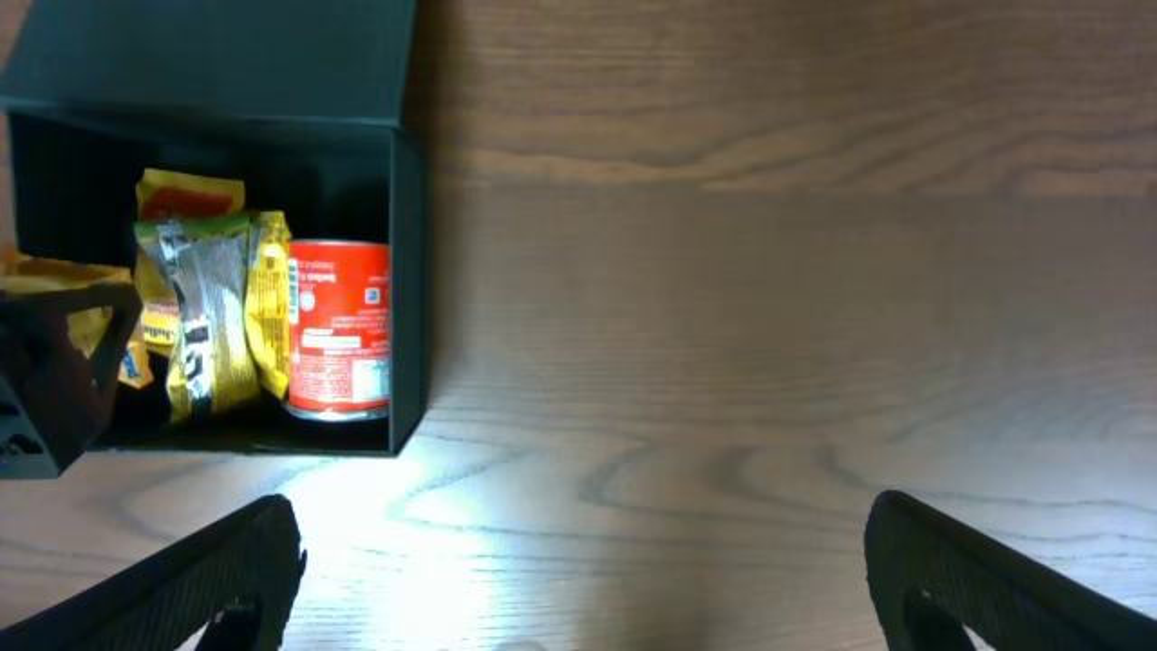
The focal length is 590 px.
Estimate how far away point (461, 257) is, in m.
0.395
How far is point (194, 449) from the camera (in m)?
0.318
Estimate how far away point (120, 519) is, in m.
0.403
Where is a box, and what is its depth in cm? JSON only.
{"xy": [239, 89], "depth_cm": 29.8}
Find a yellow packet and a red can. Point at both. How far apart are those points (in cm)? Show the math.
Yellow packet: pixel (266, 290), depth ≈ 34.8 cm
Red can: pixel (338, 270), depth ≈ 32.7 cm
Offset in the image plane ≈ 5.3 cm
Depth offset = 34.8 − 32.7 = 2.1 cm
Straight-line distance = √(offset in the image plane² + depth offset²) = √(5.3² + 2.1²) = 5.7 cm
